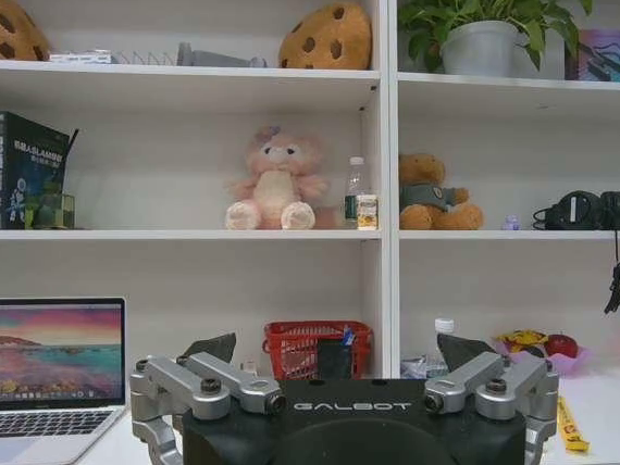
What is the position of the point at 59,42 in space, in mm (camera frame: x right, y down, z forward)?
(-644, -488, 1109)

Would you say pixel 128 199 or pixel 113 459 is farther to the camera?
pixel 128 199

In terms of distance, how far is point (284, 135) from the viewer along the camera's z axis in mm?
1050

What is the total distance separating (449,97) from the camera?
102.6cm

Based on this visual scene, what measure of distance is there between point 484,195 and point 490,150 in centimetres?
12.7

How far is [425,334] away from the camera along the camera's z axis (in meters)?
1.154

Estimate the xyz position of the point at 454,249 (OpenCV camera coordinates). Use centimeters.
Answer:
(39.6, 4.7, 116.3)

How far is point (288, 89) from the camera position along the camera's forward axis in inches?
38.55

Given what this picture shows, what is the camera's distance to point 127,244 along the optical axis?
1.096 m

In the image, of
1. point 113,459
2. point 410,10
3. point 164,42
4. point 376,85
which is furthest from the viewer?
point 164,42

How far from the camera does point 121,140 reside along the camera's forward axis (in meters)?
1.110

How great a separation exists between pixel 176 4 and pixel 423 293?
1.017 m

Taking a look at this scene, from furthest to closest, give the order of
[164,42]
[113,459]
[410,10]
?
[164,42] → [410,10] → [113,459]

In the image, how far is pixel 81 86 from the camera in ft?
3.119

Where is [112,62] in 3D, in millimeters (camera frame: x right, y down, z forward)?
(-443, -382, 966)

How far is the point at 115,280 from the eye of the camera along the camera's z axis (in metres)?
1.094

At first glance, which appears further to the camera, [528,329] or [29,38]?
[528,329]

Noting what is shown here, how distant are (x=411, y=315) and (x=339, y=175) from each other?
0.429 meters

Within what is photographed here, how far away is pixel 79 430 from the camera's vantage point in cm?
67.7

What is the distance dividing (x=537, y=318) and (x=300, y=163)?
795 millimetres

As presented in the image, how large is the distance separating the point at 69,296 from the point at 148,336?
0.737ft

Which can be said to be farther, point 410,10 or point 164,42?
point 164,42

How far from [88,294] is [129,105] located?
491 mm
